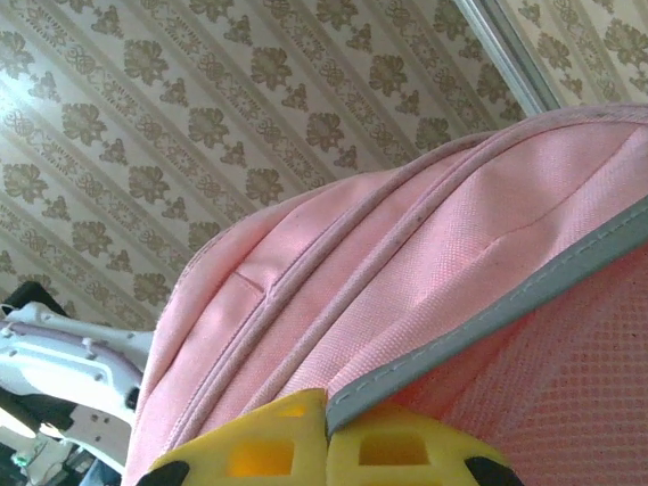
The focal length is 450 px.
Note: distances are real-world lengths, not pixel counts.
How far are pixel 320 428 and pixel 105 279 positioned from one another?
82.2cm

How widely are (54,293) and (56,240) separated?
0.102 m

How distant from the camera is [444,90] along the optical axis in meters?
0.768

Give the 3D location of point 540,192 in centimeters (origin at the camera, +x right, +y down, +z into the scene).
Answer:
(5.6, -1.3, 11.5)

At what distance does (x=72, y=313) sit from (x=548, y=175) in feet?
2.880

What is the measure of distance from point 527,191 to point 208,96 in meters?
0.683

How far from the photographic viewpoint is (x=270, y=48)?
2.310 feet

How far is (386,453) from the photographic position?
0.072 meters

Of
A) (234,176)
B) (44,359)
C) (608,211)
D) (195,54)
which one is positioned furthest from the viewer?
(234,176)

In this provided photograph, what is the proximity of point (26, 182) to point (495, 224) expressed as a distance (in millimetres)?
812

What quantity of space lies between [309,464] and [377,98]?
0.753 meters

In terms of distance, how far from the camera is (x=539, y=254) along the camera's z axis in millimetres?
104

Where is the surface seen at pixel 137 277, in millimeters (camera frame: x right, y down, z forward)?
(-339, 62, 801)

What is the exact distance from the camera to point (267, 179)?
776 mm

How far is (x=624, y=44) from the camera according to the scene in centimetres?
55.0

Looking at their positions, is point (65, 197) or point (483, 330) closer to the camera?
point (483, 330)

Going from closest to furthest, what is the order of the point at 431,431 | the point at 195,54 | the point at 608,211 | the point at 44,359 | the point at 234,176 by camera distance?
the point at 431,431 → the point at 608,211 → the point at 44,359 → the point at 195,54 → the point at 234,176

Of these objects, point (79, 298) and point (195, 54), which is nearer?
point (195, 54)

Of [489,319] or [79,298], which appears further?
[79,298]

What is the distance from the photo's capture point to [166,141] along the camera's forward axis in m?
0.729

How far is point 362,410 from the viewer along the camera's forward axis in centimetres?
7.4

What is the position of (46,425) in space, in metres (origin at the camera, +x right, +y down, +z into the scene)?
(-0.248, 0.163, 0.391)

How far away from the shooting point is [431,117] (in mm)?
780
